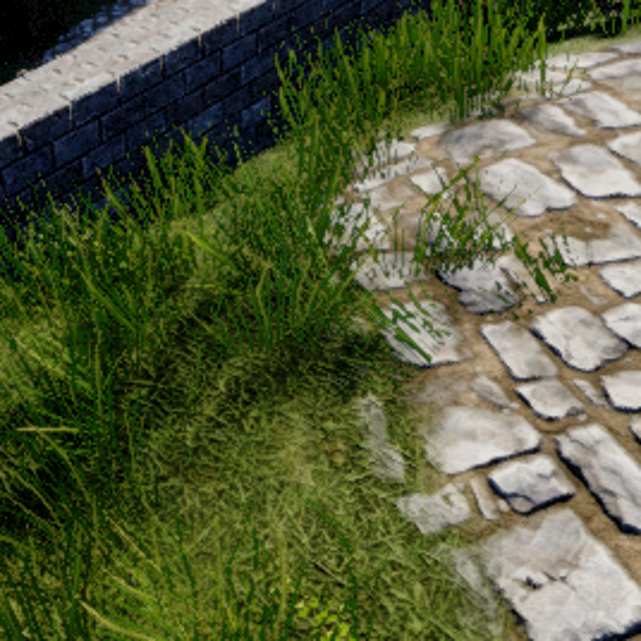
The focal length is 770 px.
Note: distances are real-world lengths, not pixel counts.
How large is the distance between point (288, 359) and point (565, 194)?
1.57 meters

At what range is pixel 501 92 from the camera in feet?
13.6

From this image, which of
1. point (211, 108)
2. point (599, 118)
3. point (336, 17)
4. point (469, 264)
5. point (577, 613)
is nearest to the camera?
point (577, 613)

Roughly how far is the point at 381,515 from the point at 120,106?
125 inches

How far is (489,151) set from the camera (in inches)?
154

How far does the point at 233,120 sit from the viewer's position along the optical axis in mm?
5572

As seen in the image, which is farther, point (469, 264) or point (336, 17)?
point (336, 17)

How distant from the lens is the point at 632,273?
325cm

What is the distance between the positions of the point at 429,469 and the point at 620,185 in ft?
6.00

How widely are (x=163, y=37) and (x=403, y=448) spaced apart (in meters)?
3.40

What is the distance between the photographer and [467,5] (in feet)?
19.2

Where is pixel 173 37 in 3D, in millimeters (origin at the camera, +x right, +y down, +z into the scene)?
(-965, -1843, 4793)

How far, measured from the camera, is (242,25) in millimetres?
5159

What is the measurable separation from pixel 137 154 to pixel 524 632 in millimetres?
3691

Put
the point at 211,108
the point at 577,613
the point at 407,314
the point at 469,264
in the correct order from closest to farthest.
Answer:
the point at 577,613, the point at 407,314, the point at 469,264, the point at 211,108

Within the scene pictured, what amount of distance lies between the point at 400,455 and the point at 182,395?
74cm

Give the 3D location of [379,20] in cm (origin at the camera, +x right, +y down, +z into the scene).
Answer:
(44, -256, 665)

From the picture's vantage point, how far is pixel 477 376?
2801mm

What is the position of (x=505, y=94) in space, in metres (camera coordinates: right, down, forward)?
(0.88, -1.15, 4.13)

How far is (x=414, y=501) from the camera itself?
95.8 inches

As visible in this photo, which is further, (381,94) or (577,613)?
(381,94)

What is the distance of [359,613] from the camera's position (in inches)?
85.3
